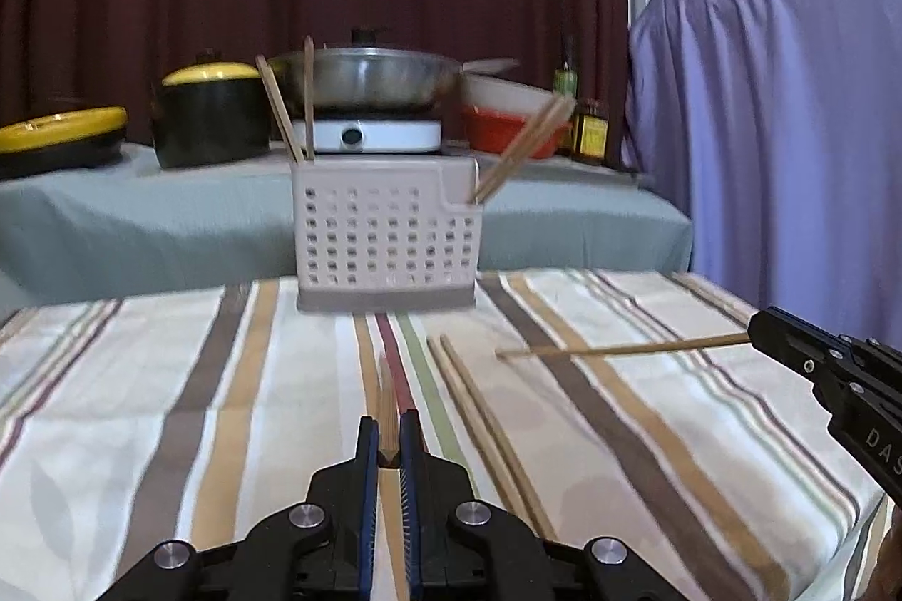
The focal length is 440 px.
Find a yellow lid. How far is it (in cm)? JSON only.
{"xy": [86, 122], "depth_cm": 54.9}
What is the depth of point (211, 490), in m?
0.219
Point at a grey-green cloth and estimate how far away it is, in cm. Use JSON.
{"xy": [130, 229], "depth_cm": 50.8}
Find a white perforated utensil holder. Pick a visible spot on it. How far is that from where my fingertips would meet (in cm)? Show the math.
Where the fingertips would meet: at (386, 434), depth ≈ 13.1 cm
White perforated utensil holder: at (387, 235), depth ≈ 40.4 cm
Ahead = object depth - fingertip depth = 40.4 - 13.1 = 27.3 cm
Right of the fingertips ≈ 0.0 cm
Down from the fingertips ≈ -11.5 cm
Total distance = √(ahead² + right² + down²) = √(27.3² + 0.0² + (-11.5)²) = 29.6 cm
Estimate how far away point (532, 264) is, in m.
0.620
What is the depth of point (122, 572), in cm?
16.0
